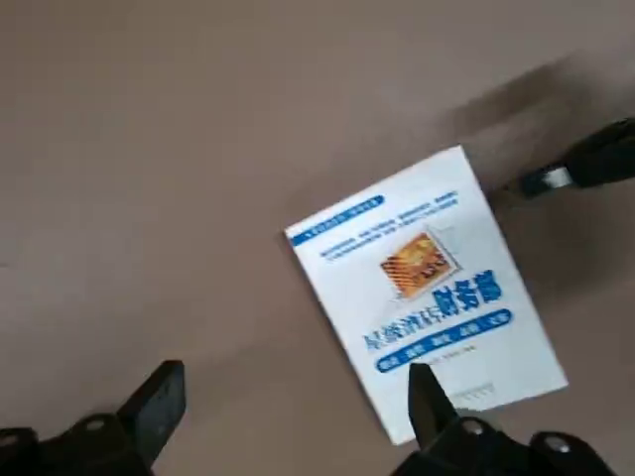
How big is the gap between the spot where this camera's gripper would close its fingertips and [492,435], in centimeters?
8.1

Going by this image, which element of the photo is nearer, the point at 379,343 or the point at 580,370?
the point at 379,343

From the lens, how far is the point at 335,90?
35.8 cm

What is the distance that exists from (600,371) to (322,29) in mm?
456

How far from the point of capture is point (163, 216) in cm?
34.6

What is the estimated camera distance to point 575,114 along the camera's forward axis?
0.390m

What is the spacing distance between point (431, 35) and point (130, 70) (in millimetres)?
279

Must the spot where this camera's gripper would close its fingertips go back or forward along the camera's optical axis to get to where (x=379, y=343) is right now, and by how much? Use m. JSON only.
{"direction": "forward", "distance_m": 0.193}

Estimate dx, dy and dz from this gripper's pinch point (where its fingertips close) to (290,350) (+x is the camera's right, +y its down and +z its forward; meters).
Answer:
(-0.019, 0.051, 0.211)

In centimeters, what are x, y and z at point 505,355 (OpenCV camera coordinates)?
(17.8, 10.7, 36.5)

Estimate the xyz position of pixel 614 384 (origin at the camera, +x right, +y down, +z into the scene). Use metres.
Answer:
(0.322, 0.154, 0.416)

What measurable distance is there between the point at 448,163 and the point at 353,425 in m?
0.268

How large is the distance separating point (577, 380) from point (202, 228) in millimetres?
421

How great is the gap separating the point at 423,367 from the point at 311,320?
0.240 metres

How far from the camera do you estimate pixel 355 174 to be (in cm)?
36.5

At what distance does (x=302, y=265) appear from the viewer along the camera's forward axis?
0.351 metres

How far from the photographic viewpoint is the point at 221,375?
0.361 m

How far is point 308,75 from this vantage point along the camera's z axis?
1.163 ft

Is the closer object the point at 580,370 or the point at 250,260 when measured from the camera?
the point at 250,260

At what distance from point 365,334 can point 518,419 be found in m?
0.206

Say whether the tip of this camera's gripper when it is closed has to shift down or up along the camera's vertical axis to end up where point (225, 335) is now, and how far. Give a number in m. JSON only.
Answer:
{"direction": "down", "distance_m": 0.035}

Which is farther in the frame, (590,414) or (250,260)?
(590,414)

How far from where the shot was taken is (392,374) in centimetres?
35.3

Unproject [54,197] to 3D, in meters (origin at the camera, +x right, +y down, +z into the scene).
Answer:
(-0.232, -0.040, 0.334)

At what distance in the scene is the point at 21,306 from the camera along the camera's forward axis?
1.105 feet
